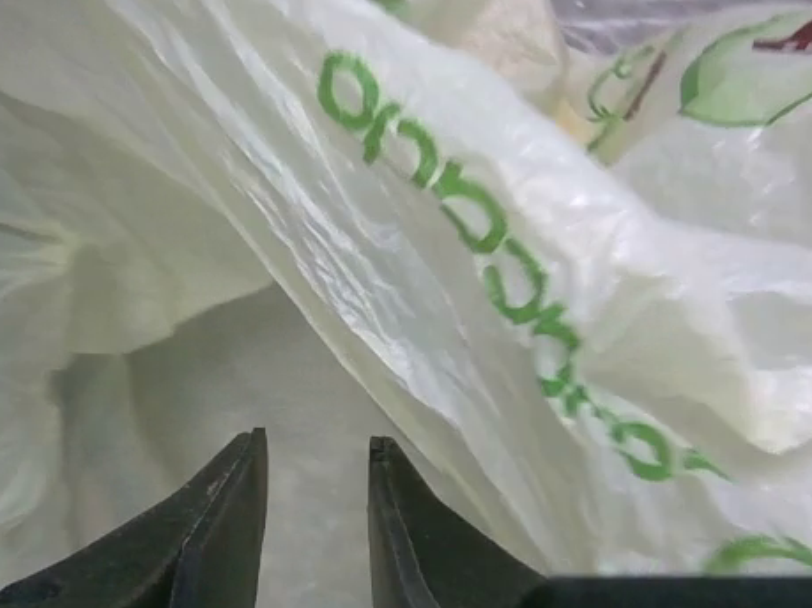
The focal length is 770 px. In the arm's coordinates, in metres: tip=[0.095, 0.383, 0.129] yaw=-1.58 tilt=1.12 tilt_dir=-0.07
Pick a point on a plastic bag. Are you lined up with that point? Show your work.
Plastic bag: pixel (112, 202)
Going straight down, the gripper lands at: (283, 496)
Gap right in the picture ≈ -0.048 m
Gap up in the picture ≈ 0.064 m
Picture right, in the arm's axes = (cos(yaw), sin(yaw)) = (cos(-1.58), sin(-1.58)) = (-0.009, -1.000)
Picture up, in the arm's axes = (-sin(yaw), cos(yaw)) = (1.000, -0.009)
Move = gap right × picture right + gap up × picture up = -0.048 × (-0.009, -1.000) + 0.064 × (1.000, -0.009) = (0.064, 0.047) m
Target = tip + move = (0.095, 0.383) + (0.064, 0.047) = (0.159, 0.430) m
Length of the move = √(0.064² + 0.047²) = 0.079 m
Lined up (within 0.02 m)? 0.079 ≥ 0.02, so no
